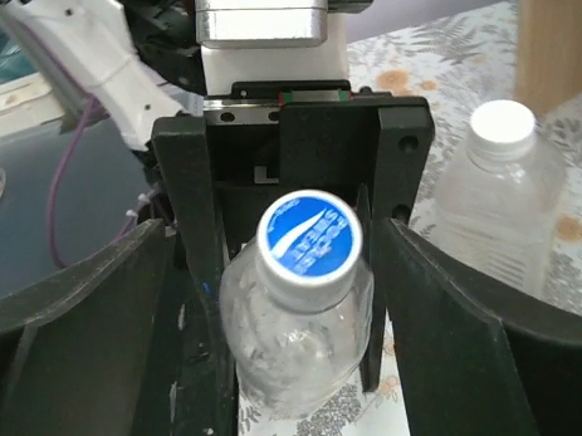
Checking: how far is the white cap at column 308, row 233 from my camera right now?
about 5.4 in

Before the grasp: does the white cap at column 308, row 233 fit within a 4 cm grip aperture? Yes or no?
yes

